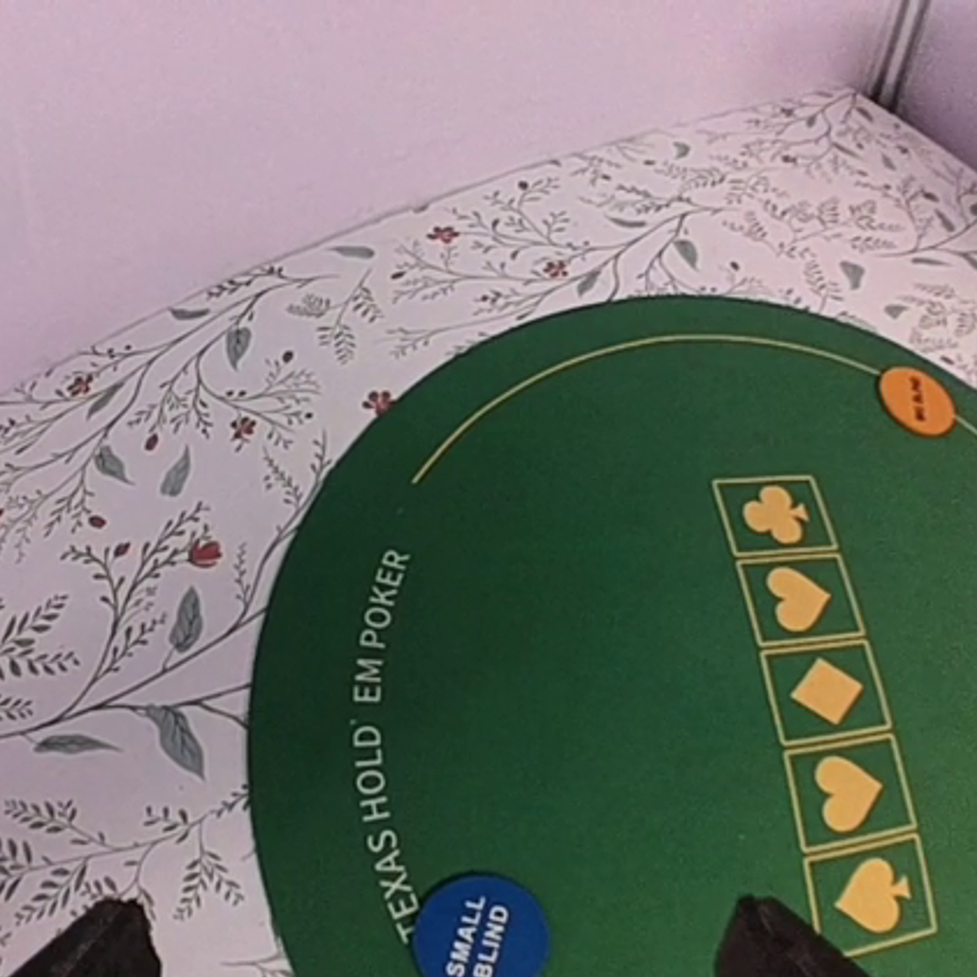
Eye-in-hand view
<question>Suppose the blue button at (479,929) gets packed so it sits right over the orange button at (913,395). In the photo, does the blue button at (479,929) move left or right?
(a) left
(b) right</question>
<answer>(b)</answer>
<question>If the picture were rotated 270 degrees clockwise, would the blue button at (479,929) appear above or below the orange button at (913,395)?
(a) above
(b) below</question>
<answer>(b)</answer>
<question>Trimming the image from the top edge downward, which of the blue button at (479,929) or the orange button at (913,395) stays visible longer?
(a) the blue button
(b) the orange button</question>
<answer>(a)</answer>
